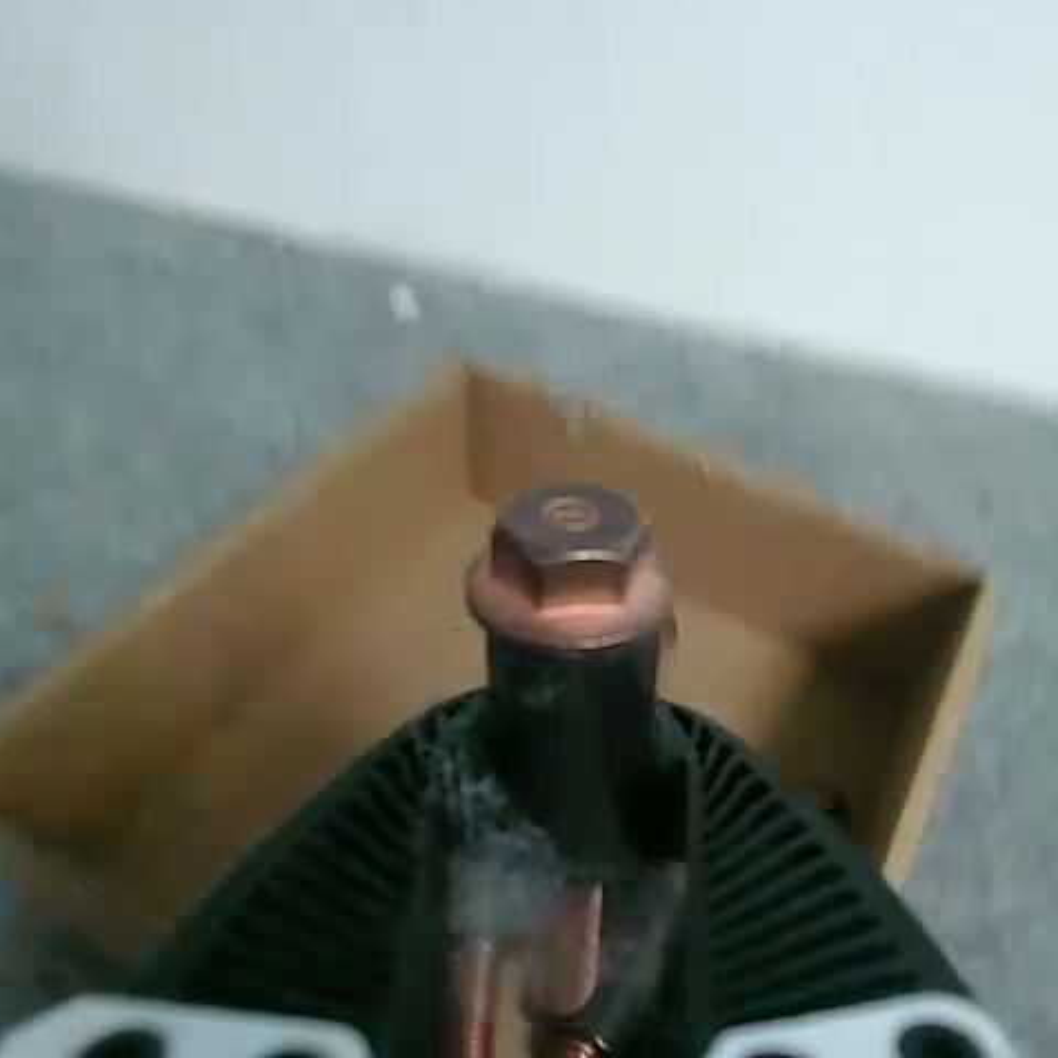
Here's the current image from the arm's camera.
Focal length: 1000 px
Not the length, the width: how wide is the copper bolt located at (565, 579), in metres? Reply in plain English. Measured across, the copper bolt located at (565, 579) comes to 0.018 metres.
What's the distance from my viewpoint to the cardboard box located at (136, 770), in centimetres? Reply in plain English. The distance from the camera to the cardboard box located at (136, 770) is 21.0 centimetres.
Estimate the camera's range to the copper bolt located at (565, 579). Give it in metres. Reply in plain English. The distance between the lens and the copper bolt located at (565, 579) is 0.093 metres.
